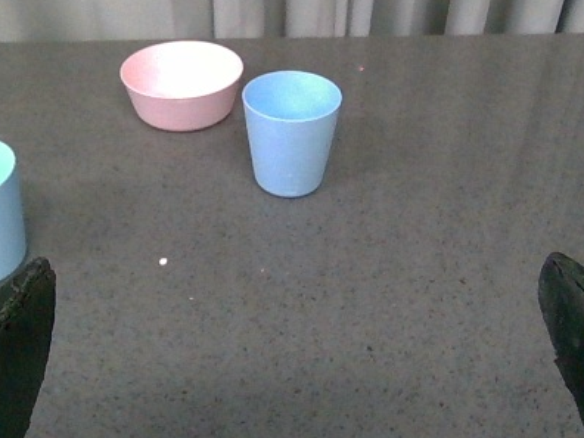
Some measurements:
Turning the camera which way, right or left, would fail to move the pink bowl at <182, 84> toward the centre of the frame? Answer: Right
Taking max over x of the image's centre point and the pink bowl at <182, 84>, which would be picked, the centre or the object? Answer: The centre
